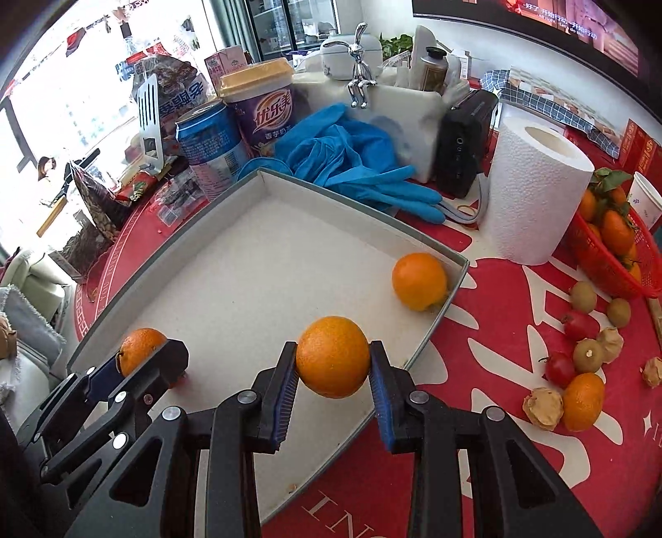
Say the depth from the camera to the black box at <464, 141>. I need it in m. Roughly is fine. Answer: Estimated at 0.17 m.
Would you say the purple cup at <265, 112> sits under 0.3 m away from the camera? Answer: yes
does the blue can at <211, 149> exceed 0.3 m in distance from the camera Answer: no
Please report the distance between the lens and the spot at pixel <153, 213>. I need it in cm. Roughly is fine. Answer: 25 cm or so.
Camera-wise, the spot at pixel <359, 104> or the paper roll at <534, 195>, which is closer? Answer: Going with the paper roll at <534, 195>.
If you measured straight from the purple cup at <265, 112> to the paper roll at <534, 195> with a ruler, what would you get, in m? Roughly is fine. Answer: Estimated: 0.24 m.
